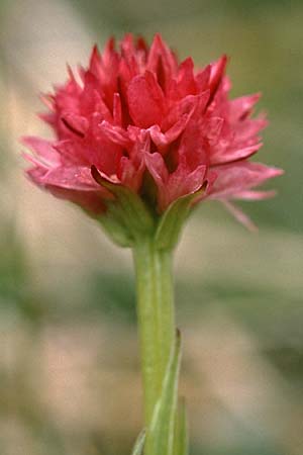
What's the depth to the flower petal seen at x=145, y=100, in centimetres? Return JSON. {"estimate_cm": 11.7}
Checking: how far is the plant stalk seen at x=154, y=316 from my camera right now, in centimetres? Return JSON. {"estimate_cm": 12.4}
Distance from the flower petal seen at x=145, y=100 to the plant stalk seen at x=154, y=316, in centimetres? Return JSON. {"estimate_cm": 2.1}
